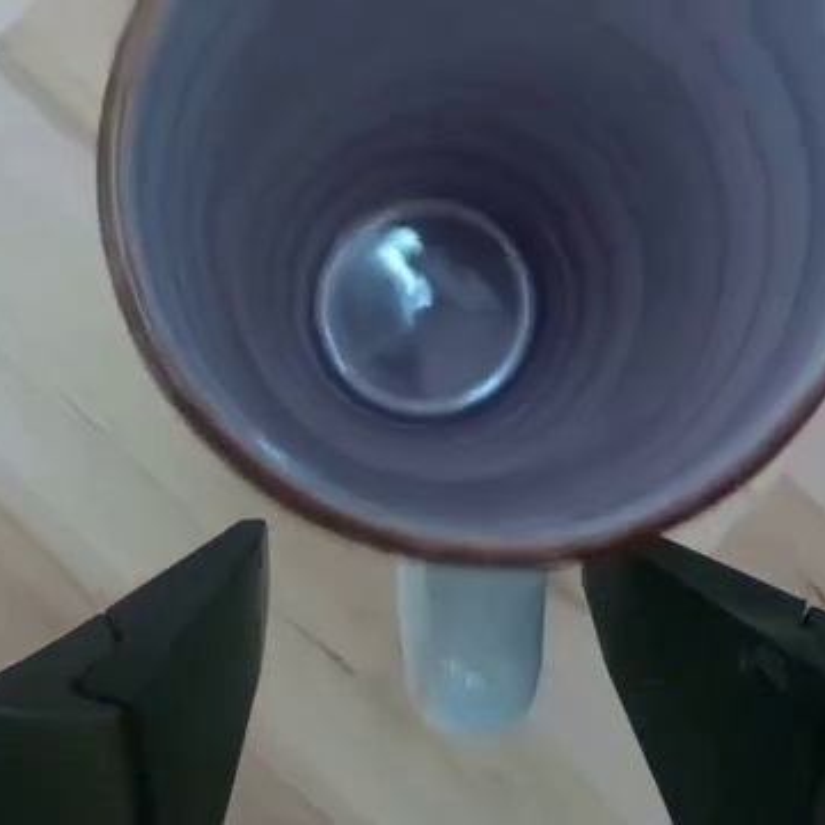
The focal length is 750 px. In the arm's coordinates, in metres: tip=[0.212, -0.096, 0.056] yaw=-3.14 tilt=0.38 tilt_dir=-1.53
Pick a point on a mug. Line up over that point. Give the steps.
Mug: at (473, 289)
Where the gripper would land: (426, 541)
Offset right in the picture ≈ 0.014 m
Offset up in the picture ≈ 0.048 m
Picture right, in the arm's axes = (cos(yaw), sin(yaw)) = (cos(-3.14), sin(-3.14)) = (-1.000, -0.002)
Picture up, in the arm's axes = (-sin(yaw), cos(yaw)) = (0.002, -1.000)
Move = offset right × picture right + offset up × picture up = 0.014 × (-1.000, -0.002) + 0.048 × (0.002, -1.000) = (-0.014, -0.048) m
Target = tip + move = (0.212, -0.096) + (-0.014, -0.048) = (0.198, -0.144) m
Distance to move = √((-0.014)² + (-0.048)²) = 0.050 m
Lined up already (within 0.02 m)? 0.050 ≥ 0.02, so no
